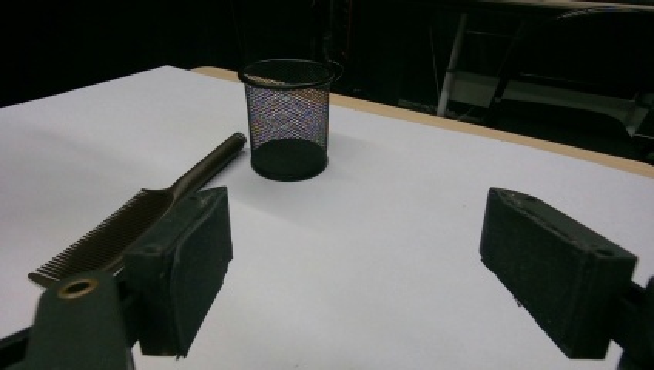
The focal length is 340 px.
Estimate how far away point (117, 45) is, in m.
1.283
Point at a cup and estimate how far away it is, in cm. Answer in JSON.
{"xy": [289, 116], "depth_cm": 29.5}
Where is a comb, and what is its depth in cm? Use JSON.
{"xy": [131, 224], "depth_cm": 26.5}
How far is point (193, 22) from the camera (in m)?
1.416
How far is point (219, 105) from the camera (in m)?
0.485
